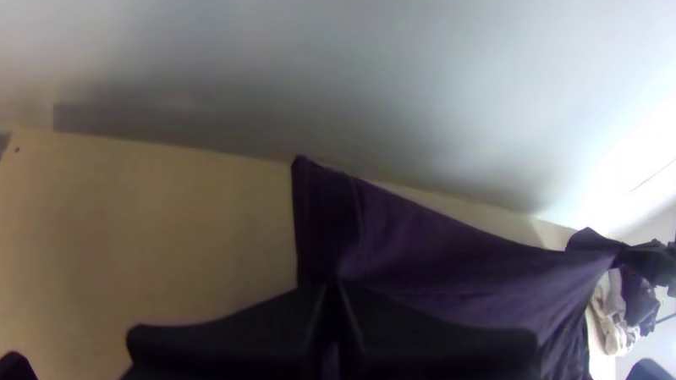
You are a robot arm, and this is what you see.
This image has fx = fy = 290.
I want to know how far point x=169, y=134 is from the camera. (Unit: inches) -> About 14.3 inches from the camera.
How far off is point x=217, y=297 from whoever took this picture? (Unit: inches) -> Looks like 7.9 inches.
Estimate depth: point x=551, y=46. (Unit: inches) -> The depth is 10.7 inches.
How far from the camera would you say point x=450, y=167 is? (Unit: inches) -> It's roughly 19.9 inches from the lens.
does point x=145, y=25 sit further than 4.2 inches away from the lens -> yes
